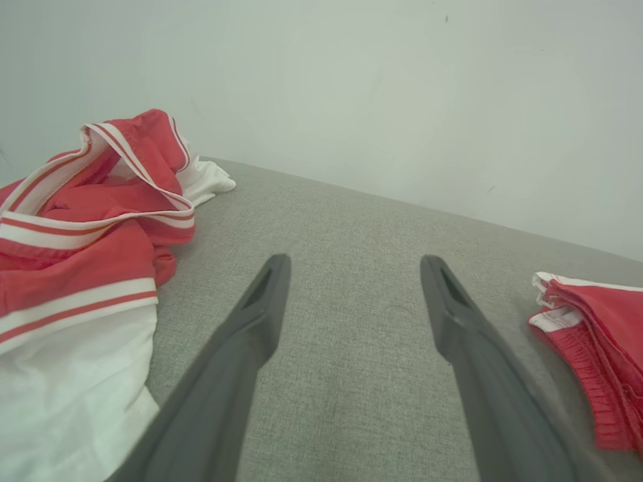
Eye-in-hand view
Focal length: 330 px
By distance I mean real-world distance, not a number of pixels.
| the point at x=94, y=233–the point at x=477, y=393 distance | 22 cm |
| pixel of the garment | x=637, y=329 |
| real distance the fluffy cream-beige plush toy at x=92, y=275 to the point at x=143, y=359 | can't see any fluffy cream-beige plush toy |
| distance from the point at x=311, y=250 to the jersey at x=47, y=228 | 18 cm |
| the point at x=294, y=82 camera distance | 57 cm |
